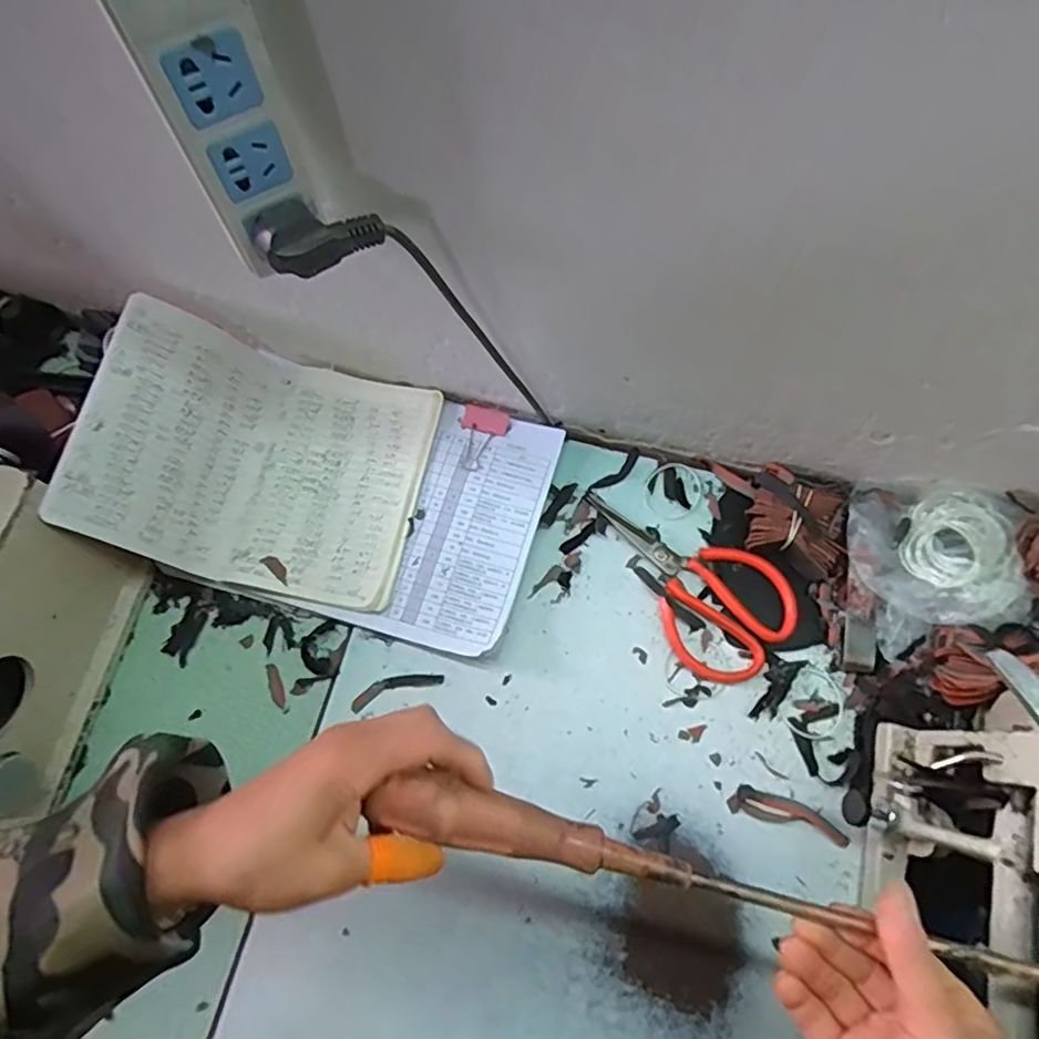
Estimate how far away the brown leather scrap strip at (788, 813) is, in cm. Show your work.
Endpoints: (727, 798), (847, 837)
Real size: about 9.4 cm
Size in the image = sqrt((847 - 727)^2 + (837 - 798)^2) = 126 px
Focal length: about 650 px
Distance = focal length * real size / size in the image = 650 * 9.4 / 126 = 48.5 cm
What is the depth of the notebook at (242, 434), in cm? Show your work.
Endpoints: (81, 406), (411, 516)
Real size: about 27.6 cm
Size in the image = sqrt((411 - 81)^2 + (516 - 406)^2) = 348 px
Distance = focal length * real size / size in the image = 650 * 27.6 / 348 = 51.6 cm
